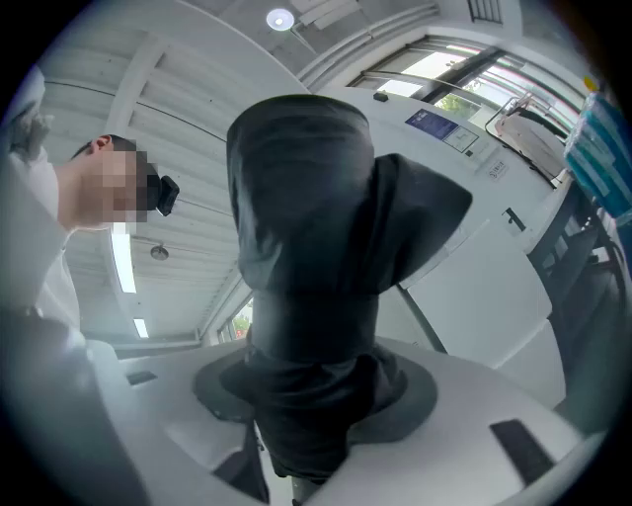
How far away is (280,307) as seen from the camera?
0.072 meters

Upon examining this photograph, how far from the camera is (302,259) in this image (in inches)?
2.73

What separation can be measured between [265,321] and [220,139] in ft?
5.271

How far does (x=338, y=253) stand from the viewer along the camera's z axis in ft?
0.232

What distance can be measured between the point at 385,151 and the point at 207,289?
3415 millimetres

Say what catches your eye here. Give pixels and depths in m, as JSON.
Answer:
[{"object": "umbrella", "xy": [301, 257], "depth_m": 0.069}]

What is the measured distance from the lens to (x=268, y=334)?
73mm

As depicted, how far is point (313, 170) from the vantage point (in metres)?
0.064

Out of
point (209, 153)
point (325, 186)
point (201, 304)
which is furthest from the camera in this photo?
point (201, 304)

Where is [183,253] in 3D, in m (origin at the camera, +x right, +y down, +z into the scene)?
(-1.805, -0.041, 1.635)

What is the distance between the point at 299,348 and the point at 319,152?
0.096m

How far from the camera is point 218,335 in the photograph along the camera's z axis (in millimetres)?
3414

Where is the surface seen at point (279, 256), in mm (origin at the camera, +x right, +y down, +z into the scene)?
(-17, 0, 69)

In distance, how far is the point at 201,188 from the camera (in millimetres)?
1207

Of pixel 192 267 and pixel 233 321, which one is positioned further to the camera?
pixel 233 321

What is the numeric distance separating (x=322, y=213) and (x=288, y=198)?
0.018 metres

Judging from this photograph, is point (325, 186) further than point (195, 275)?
No

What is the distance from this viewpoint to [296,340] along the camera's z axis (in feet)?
0.226
